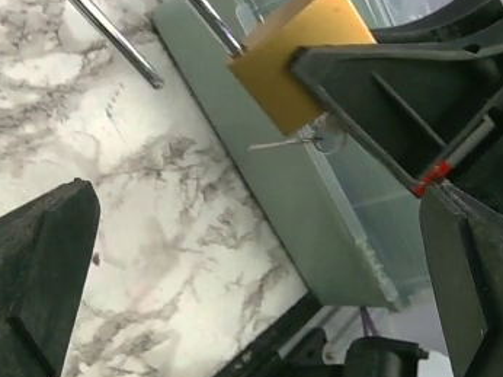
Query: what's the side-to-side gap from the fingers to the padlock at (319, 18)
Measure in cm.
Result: 2.1 cm to the right
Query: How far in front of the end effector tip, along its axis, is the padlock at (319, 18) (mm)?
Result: 99 mm
